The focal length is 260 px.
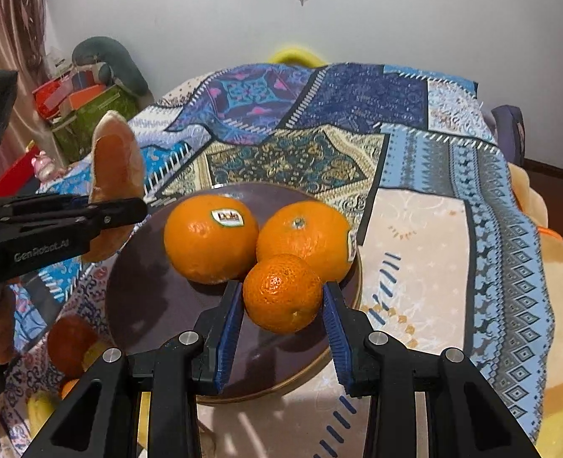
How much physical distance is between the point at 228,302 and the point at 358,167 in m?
0.224

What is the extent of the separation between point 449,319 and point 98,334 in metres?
0.264

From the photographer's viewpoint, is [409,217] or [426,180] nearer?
[409,217]

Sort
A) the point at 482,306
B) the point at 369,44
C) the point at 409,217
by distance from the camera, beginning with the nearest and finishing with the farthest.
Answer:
the point at 482,306, the point at 409,217, the point at 369,44

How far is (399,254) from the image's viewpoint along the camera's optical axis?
0.600ft

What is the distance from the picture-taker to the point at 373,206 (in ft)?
0.735

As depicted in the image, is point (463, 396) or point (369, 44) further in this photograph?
point (369, 44)

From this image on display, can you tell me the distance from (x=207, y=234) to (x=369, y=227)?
0.427 ft

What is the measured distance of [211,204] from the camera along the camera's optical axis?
168mm

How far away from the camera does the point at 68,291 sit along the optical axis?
0.206 metres

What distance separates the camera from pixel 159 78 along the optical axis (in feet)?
3.987

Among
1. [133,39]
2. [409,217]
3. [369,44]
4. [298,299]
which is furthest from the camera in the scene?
[133,39]

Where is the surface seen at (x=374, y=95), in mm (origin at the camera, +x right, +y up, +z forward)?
(144, 207, 347)

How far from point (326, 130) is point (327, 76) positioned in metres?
0.195

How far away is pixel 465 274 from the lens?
0.157 metres

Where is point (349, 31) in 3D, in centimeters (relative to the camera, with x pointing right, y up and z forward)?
(30.3, 86.9, 87.8)

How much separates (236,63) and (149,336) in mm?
1324

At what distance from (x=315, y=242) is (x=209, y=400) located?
0.361 feet

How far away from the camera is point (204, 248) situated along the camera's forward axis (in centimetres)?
15.5

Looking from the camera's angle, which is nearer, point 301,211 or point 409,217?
point 301,211

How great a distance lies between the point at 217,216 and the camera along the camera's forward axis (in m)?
0.159

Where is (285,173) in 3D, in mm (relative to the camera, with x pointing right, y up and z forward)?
(4, 62, 288)

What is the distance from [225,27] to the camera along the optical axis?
96.0cm
